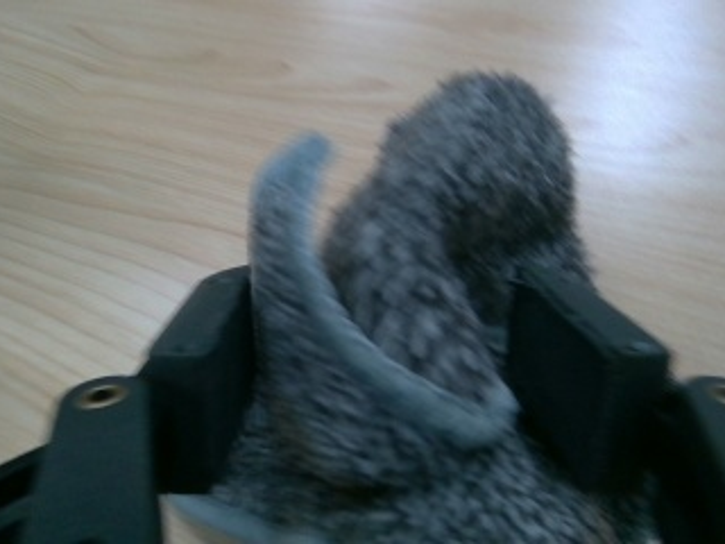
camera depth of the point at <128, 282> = 16.7 cm
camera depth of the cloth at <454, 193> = 10.0 cm
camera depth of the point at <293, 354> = 8.9 cm
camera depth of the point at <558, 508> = 8.2 cm
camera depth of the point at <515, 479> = 8.5 cm
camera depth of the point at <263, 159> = 19.5 cm
